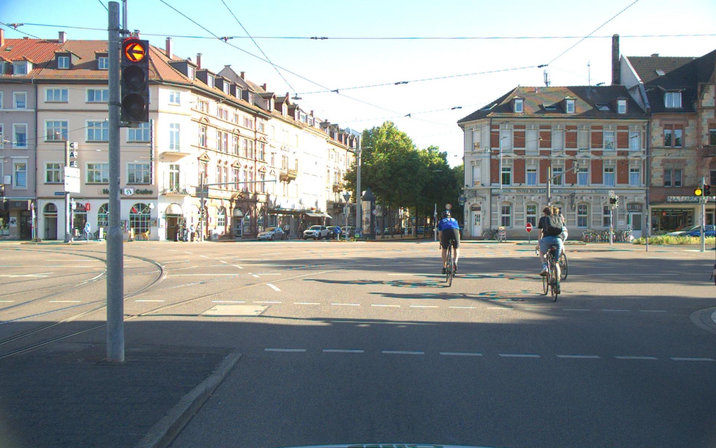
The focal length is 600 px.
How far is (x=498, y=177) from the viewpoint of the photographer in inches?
2278

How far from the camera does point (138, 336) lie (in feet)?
24.8

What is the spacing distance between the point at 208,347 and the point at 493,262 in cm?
1595

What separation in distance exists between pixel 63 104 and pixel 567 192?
160ft

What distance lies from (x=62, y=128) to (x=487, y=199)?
4092cm

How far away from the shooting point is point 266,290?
12474mm

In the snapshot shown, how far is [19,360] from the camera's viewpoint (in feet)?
20.3

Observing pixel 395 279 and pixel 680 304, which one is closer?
pixel 680 304

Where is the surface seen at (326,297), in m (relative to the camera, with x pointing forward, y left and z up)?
(11.46, 0.72, -1.40)

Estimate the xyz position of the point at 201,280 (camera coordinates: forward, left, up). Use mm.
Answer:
(14544, 3914, -1388)

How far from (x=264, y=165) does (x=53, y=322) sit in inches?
2650

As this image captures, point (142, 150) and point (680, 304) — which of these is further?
point (142, 150)

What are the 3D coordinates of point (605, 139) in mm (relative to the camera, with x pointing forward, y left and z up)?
(58331, -23365, 7449)

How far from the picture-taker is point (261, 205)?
74380 millimetres

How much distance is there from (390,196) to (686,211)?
3230 centimetres

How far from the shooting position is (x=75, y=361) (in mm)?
6083

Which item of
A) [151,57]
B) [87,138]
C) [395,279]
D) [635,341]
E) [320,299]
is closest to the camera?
[151,57]

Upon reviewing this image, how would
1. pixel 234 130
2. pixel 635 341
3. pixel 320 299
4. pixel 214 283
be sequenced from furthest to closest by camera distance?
1. pixel 234 130
2. pixel 214 283
3. pixel 320 299
4. pixel 635 341

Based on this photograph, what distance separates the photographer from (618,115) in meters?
57.7

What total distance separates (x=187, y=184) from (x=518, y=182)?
105 feet

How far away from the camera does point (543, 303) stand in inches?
447

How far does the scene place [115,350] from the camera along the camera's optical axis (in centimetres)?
607

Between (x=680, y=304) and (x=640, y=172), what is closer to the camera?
(x=680, y=304)
